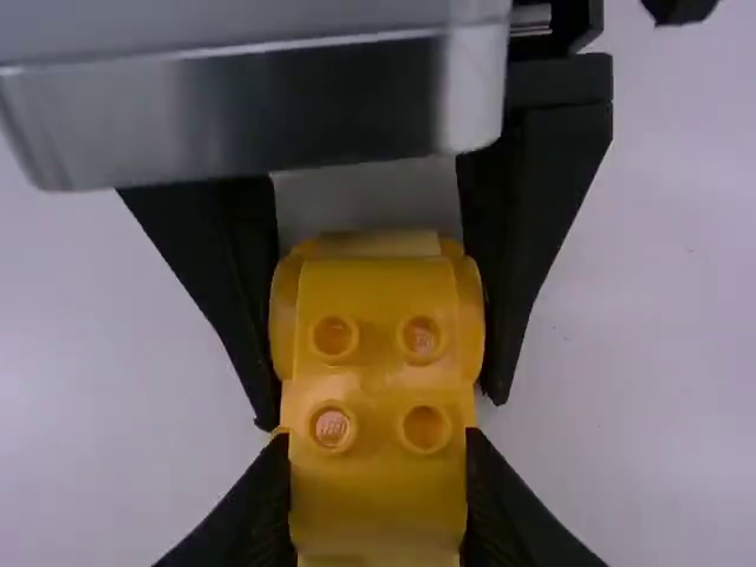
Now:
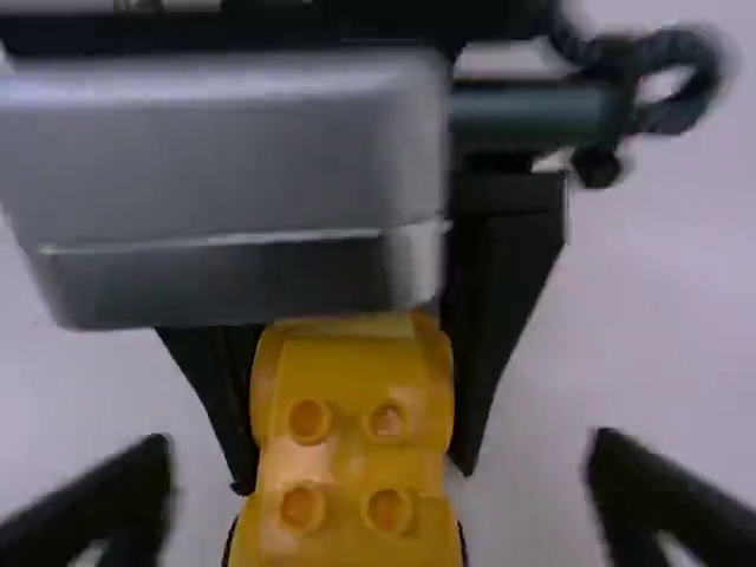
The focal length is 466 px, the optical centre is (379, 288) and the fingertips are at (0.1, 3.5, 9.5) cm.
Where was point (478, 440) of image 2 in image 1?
[513, 362]
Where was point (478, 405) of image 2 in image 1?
[512, 326]
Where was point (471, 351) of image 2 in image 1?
[502, 272]
